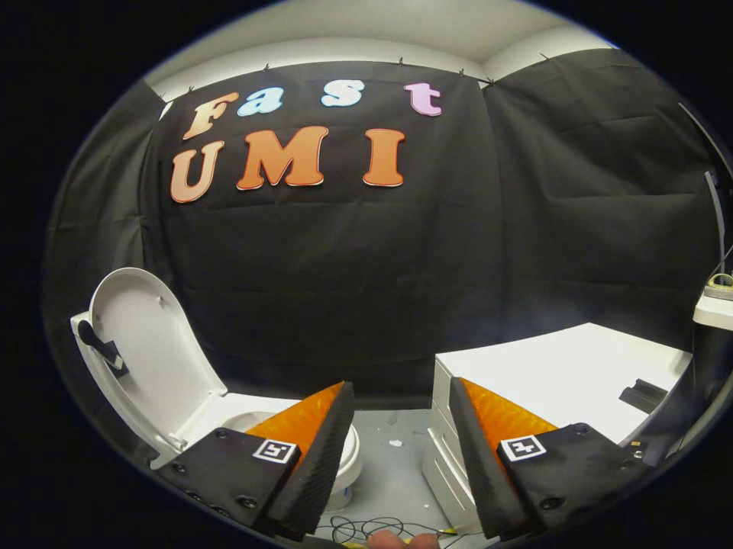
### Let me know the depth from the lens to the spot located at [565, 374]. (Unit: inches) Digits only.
12.7

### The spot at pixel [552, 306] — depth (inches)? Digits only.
34.8

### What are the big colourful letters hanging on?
A black cloth

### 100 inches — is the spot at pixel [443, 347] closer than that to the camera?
yes

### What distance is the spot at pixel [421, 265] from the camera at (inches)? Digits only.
45.9

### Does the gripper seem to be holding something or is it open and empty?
Open and empty

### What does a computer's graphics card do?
It produces the images that are shown on the screen.

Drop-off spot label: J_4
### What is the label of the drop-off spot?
J_4

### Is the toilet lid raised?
Yes, the toilet lid is up.

